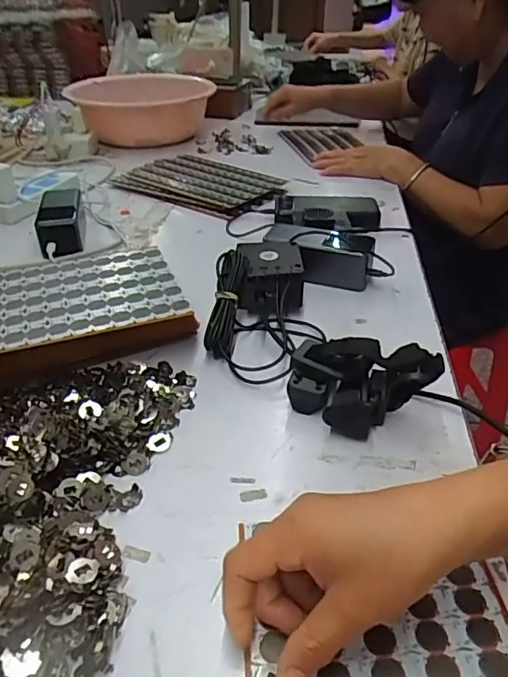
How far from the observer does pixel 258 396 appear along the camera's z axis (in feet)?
1.545

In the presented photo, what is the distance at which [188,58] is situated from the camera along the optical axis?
61.28 inches

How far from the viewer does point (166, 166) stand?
38.65 inches

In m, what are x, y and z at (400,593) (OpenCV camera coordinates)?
(0.075, 0.131, 0.266)

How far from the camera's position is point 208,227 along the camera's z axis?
771 mm

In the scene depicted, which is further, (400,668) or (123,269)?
(123,269)

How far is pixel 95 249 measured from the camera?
0.709m

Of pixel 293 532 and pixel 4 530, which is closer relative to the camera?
pixel 293 532

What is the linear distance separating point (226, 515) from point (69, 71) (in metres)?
1.604

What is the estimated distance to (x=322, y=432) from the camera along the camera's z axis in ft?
1.416

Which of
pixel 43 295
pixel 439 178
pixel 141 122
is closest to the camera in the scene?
pixel 43 295

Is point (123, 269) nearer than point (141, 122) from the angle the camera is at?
Yes

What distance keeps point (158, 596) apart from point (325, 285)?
40.4cm

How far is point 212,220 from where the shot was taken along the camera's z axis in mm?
790

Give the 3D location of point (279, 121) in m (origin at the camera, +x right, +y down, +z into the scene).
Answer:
(0.063, -0.526, 1.256)

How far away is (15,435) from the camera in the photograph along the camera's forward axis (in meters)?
0.383

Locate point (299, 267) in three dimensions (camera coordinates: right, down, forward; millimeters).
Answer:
(48, -75, 545)

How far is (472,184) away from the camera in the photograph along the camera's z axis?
34.29 inches

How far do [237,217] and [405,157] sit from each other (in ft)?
1.102

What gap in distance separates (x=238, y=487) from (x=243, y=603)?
0.358 feet

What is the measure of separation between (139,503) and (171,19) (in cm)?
182.0

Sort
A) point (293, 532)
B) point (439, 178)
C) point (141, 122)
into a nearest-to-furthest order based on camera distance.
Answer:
point (293, 532) < point (439, 178) < point (141, 122)

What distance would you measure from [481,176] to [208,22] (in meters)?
1.553
